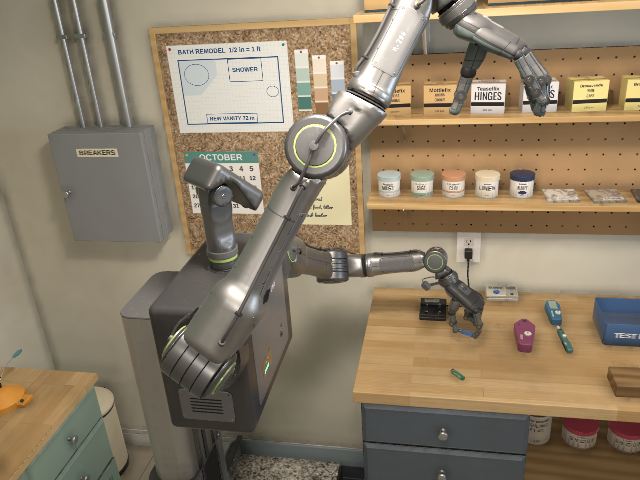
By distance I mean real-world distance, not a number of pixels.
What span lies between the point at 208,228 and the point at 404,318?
1.06 m

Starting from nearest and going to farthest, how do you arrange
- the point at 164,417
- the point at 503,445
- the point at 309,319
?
the point at 164,417 → the point at 503,445 → the point at 309,319

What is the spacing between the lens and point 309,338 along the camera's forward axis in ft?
8.14

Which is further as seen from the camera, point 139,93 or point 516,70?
point 139,93

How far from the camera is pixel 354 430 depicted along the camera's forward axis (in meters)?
2.64

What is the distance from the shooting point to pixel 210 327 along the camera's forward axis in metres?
1.02

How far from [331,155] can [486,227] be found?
1.28 meters

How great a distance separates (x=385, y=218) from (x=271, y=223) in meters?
1.21

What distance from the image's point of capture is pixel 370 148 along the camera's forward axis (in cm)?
208.1

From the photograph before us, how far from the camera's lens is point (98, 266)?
8.284 ft

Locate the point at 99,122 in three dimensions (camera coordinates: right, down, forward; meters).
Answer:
(-0.797, -0.425, 2.213)

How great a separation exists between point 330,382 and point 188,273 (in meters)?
1.42

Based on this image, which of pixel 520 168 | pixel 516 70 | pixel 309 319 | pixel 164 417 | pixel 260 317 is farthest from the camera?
pixel 309 319

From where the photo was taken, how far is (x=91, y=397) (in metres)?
2.23

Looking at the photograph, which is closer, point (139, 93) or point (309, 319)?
point (139, 93)

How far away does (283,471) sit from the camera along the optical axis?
2.59 meters

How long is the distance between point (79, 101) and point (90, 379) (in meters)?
1.00

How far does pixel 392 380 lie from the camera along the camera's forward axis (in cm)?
180.9

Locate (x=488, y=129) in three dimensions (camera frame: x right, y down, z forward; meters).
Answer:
(0.545, -0.358, 1.981)

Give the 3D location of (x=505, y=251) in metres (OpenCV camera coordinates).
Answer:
(0.657, 0.041, 2.166)

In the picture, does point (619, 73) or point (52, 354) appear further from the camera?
point (52, 354)

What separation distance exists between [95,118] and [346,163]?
1527 mm

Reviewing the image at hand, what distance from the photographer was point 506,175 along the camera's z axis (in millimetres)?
2034
